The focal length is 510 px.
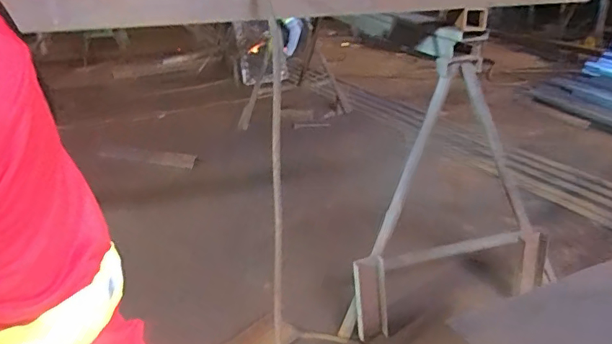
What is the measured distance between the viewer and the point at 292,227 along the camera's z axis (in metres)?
2.192

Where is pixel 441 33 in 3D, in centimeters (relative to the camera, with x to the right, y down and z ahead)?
(33.8, -34.6, 125.6)

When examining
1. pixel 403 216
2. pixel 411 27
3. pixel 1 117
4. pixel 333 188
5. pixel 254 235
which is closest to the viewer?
pixel 1 117

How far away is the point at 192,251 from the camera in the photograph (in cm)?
198.3

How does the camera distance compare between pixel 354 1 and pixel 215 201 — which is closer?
pixel 354 1

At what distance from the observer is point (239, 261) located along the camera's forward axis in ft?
6.229

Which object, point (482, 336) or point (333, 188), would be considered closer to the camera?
point (482, 336)

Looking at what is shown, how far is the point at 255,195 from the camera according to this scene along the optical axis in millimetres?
2238

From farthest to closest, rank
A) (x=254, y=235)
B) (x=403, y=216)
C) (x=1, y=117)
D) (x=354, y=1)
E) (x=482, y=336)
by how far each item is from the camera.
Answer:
(x=403, y=216), (x=254, y=235), (x=354, y=1), (x=482, y=336), (x=1, y=117)

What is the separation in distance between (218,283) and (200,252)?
0.210 metres

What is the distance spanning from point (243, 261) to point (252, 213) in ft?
0.895

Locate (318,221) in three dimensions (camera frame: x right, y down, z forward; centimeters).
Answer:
(5.7, 21.7, 222.2)

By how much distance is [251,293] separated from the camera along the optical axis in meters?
1.726

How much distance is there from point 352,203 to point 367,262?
981 mm

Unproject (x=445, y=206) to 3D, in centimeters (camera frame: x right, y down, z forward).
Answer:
(62.0, 15.3, 224.1)

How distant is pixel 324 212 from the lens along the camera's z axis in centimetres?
228.6

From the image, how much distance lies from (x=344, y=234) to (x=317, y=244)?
12.9cm

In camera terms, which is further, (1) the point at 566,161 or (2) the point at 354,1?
(1) the point at 566,161

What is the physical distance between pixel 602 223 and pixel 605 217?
1.34 inches

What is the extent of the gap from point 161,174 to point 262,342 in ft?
4.612

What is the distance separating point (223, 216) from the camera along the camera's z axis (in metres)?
2.141

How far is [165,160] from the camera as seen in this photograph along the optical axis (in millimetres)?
2689

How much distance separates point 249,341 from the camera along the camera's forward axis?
1.398 metres
